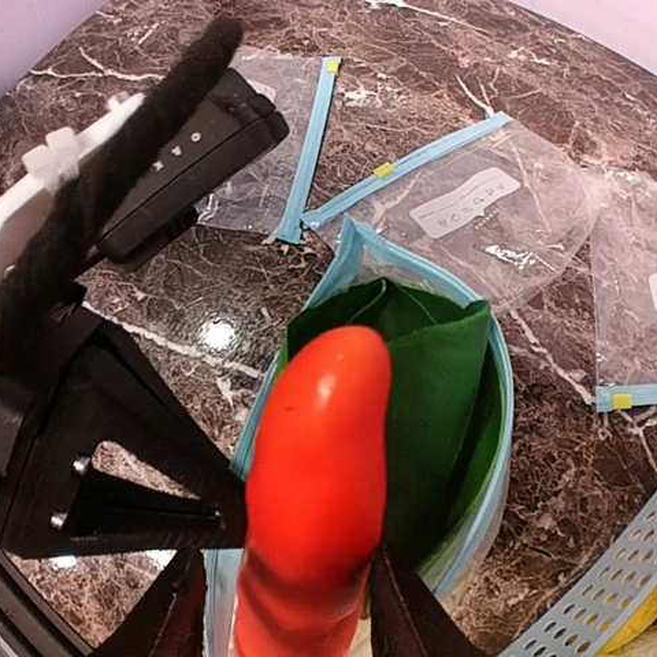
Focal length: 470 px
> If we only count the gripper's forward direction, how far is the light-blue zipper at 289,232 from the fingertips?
25.9 centimeters.
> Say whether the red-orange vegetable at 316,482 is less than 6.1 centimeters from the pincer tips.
Yes.
